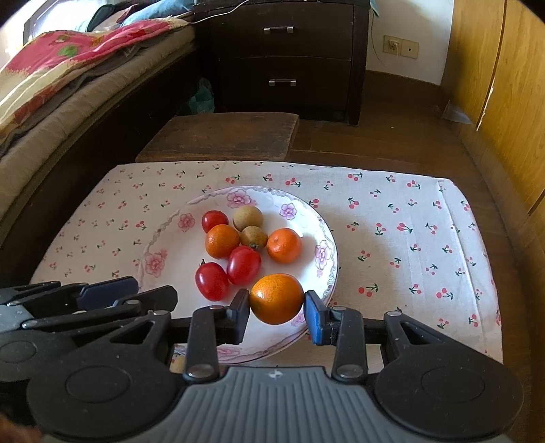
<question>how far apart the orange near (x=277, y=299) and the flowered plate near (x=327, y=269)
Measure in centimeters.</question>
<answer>It's about 8.9 centimeters.</answer>
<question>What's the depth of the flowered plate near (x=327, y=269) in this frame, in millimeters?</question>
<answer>Roughly 209 millimeters from the viewpoint.</answer>
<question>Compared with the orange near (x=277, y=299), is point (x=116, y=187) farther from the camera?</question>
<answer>yes</answer>
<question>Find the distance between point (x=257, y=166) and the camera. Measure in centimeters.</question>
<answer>That's 34.2 centimeters.</answer>
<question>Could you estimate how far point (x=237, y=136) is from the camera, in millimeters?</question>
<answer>Point (x=237, y=136) sits about 400 millimeters away.</answer>
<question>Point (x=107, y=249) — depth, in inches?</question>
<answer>Approximately 10.9 inches.</answer>
